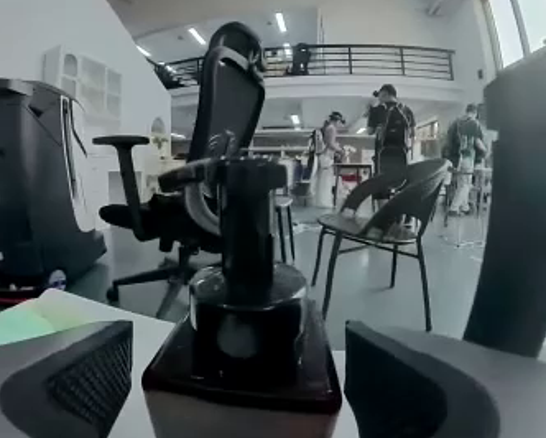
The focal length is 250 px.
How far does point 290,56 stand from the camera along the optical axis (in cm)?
506.4

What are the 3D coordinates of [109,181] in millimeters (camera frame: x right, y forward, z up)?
(-1732, 2277, 382)

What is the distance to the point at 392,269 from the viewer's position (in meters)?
1.257

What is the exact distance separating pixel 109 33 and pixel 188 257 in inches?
129.16

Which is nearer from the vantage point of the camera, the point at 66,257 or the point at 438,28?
the point at 66,257

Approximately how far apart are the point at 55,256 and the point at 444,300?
1.913 metres

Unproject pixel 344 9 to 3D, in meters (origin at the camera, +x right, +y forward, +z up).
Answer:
(1.746, 4.461, 4.604)

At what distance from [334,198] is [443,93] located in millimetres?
3614

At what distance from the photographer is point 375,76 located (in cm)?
477.0

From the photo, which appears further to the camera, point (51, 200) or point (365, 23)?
point (365, 23)

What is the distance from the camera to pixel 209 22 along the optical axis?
4.904 metres

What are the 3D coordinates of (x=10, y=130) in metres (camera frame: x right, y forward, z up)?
(-1.061, 0.647, 0.351)

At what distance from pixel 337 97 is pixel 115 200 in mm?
4766

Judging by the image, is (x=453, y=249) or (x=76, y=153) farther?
(x=453, y=249)

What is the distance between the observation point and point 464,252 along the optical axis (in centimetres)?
186.8

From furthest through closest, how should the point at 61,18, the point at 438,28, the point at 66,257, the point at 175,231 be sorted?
the point at 438,28 → the point at 61,18 → the point at 66,257 → the point at 175,231

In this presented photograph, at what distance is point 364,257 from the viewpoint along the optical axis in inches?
68.73

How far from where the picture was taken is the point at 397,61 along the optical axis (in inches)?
183.81

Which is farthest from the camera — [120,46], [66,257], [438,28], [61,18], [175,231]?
[438,28]

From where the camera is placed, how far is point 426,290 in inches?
36.11

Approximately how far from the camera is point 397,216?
80.6 cm

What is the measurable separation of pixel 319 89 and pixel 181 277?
5.088 m

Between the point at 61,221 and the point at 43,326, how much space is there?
116.4cm
